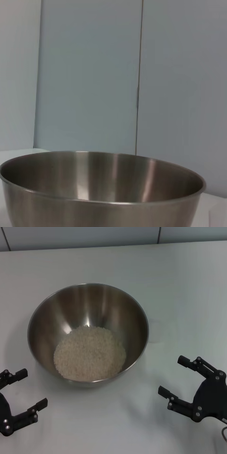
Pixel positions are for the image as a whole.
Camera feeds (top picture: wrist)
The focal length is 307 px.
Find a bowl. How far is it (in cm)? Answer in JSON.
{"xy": [101, 206], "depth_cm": 24.7}
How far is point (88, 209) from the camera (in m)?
0.25
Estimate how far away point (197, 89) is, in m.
0.61
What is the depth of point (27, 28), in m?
0.99
